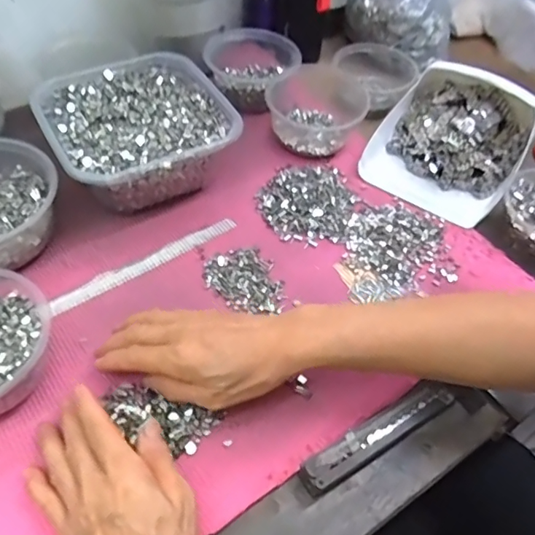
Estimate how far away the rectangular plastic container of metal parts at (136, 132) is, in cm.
52.9
